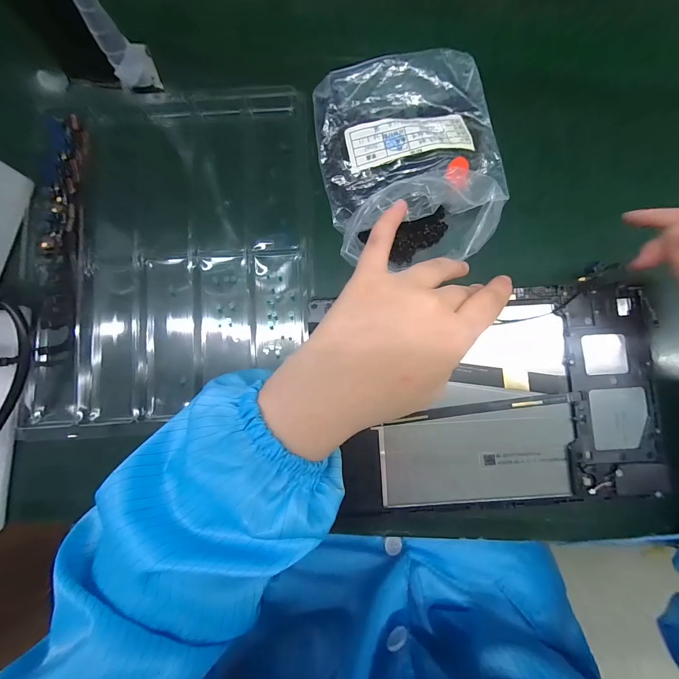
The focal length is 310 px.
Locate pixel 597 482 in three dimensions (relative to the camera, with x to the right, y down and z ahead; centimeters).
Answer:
(17.3, 9.6, 20.5)

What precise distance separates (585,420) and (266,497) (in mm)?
216

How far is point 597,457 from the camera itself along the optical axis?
20.8cm

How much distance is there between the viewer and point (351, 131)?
0.241 m

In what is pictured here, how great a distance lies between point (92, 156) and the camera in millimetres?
248

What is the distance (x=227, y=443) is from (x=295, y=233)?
16.6 centimetres

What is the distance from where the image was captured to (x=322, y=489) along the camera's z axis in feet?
0.523

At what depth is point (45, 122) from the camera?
24.8 cm

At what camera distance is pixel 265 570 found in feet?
0.471

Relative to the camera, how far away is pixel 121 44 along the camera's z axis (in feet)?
0.735

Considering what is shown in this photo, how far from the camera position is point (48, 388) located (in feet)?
0.797

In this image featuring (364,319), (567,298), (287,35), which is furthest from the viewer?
(287,35)

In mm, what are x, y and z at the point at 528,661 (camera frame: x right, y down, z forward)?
(129, 220, 209)

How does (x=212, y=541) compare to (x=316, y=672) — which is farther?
(x=316, y=672)

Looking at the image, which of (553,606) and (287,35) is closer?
(553,606)

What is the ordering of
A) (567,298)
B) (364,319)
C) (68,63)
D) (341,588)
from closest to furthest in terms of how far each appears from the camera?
(364,319), (567,298), (68,63), (341,588)

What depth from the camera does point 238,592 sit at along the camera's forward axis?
160mm

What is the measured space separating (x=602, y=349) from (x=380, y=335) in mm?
181

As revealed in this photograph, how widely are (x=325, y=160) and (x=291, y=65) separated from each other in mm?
317

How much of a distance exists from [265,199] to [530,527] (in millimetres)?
325

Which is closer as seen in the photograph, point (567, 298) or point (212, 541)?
point (212, 541)

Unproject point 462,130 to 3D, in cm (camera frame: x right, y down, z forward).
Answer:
(9.7, -16.5, 24.1)

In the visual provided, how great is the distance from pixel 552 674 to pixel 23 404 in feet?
1.344
